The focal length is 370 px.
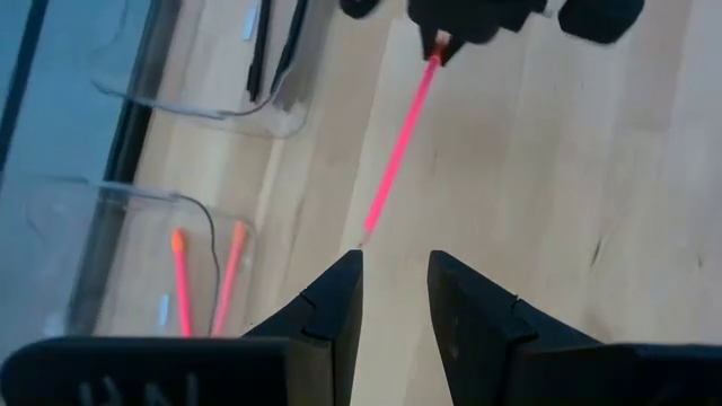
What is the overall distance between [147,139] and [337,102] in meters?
0.219

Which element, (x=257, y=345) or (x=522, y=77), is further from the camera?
(x=522, y=77)

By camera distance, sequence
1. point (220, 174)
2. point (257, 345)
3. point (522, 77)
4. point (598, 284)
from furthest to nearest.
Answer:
point (220, 174), point (522, 77), point (598, 284), point (257, 345)

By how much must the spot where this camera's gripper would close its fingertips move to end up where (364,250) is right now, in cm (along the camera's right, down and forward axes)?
(-1.0, 2.5, 25.9)

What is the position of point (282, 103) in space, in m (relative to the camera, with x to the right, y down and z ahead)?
(-0.088, -0.112, 0.392)

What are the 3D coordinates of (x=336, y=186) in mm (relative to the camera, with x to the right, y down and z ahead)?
(-28, -21, 378)

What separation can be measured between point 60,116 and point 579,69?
6.103ft

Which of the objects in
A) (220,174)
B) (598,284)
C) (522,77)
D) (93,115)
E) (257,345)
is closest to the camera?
(257,345)

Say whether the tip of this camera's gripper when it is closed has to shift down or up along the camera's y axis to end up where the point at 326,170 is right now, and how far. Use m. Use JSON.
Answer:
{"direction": "up", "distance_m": 0.057}

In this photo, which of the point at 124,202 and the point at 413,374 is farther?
the point at 124,202

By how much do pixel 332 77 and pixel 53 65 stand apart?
1753mm

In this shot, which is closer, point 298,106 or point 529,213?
point 529,213

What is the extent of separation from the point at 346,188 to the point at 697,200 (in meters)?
0.331

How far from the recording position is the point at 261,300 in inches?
14.79

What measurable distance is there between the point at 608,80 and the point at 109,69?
20.68 inches

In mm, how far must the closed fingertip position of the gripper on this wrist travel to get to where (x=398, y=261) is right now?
258

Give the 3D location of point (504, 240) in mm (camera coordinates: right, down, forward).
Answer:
(136, 33, 354)

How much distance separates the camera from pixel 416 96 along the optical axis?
0.374 m

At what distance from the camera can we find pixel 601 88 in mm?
355

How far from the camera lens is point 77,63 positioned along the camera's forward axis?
1.498 m

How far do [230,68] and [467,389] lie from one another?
1.357 ft

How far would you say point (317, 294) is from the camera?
7.5 cm

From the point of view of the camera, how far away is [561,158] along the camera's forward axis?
0.354 meters

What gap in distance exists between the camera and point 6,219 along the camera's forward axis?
1.461 meters

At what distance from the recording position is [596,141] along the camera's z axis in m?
0.352

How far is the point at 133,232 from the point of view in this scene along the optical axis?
39.8cm

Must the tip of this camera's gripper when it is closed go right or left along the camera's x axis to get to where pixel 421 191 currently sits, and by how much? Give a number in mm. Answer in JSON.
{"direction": "right", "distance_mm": 47}
